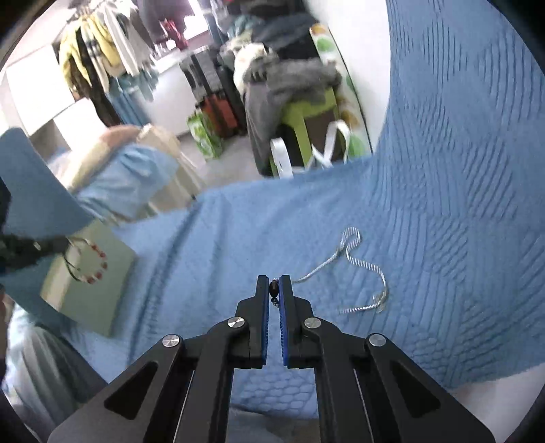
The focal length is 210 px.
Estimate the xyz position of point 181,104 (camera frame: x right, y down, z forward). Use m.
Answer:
(-1.015, -1.389, 1.928)

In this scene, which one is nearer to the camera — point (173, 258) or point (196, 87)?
point (173, 258)

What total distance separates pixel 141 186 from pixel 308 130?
623mm

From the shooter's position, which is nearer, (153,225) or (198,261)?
(198,261)

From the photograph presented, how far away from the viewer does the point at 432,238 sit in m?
0.171

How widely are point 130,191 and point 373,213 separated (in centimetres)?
71.6

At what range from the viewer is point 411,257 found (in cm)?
19.6

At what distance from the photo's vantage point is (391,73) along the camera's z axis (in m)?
0.184

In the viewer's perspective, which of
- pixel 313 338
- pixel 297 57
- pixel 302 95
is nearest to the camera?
pixel 313 338

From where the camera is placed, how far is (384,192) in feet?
0.851

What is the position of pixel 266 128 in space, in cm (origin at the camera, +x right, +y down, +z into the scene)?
(-1.6, -32.4, 64.0)

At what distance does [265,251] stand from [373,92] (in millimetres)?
556

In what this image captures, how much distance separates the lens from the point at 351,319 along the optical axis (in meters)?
0.189

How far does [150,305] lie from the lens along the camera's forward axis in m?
0.254

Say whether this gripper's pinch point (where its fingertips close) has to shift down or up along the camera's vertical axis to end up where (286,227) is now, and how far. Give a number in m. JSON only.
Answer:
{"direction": "up", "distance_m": 0.035}

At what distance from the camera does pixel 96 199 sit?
18.45 inches

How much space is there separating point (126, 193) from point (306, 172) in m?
0.597

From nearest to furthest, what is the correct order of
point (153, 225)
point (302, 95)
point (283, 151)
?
1. point (153, 225)
2. point (283, 151)
3. point (302, 95)

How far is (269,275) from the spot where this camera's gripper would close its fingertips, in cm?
12.2

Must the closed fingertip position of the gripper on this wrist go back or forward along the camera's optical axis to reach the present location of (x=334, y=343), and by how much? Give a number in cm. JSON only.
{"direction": "back", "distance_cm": 6.6}

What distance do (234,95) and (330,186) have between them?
53.75 inches

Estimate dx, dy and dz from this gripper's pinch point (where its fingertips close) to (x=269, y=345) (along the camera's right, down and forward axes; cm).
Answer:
(-0.3, 8.7, 6.4)

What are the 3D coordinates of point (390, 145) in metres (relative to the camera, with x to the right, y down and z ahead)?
(0.161, -0.109, 0.233)

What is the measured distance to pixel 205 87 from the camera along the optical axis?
1285mm

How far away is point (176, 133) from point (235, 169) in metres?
1.551

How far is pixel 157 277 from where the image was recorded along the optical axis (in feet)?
0.934

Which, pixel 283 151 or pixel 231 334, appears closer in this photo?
pixel 231 334
